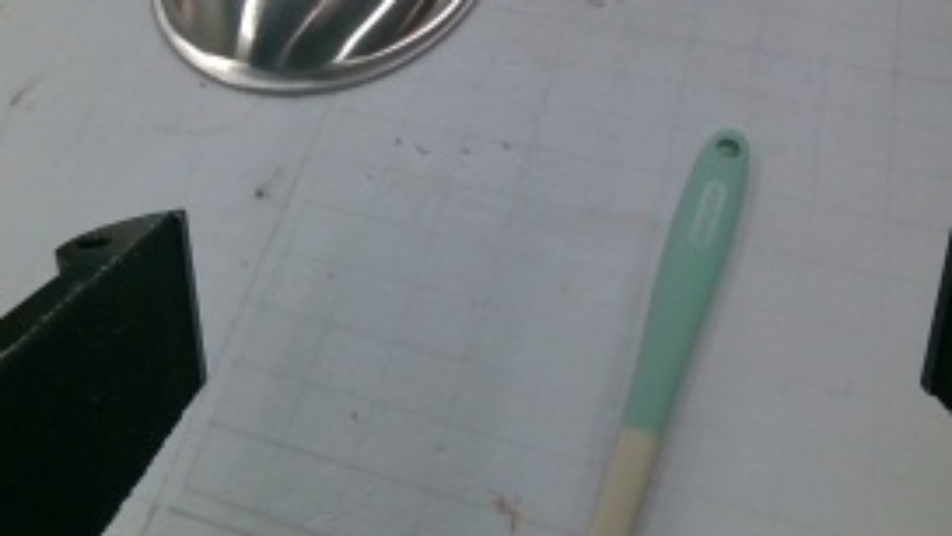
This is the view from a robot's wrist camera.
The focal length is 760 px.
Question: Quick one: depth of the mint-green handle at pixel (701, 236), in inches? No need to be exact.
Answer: 10 in

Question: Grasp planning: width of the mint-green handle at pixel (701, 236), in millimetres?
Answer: 17 mm

